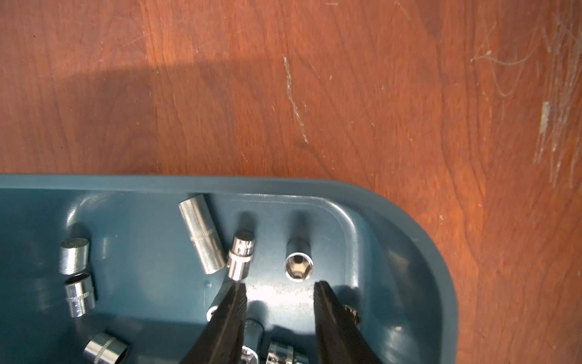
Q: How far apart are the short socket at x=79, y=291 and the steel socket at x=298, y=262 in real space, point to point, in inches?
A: about 7 in
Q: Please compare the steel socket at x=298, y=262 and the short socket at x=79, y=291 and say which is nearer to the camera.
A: the steel socket
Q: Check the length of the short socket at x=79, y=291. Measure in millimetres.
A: about 28 mm
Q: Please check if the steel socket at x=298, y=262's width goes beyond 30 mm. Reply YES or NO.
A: NO
